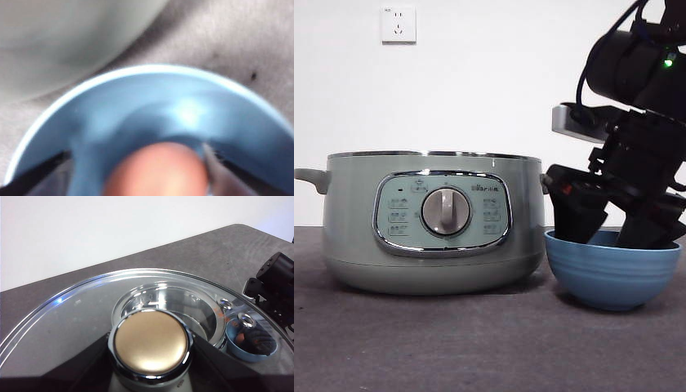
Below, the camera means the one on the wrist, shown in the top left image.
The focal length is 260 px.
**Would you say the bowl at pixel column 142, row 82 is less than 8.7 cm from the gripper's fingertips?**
yep

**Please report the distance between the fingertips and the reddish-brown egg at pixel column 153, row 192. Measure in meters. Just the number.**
0.025

